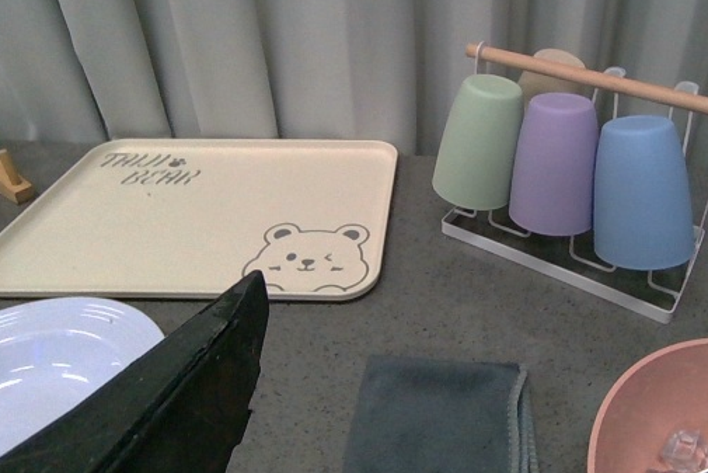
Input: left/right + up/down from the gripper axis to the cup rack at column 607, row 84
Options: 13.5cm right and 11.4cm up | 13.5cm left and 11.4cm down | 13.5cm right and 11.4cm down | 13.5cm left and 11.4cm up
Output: 13.5cm right and 11.4cm down
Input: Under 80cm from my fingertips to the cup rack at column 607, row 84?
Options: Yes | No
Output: Yes
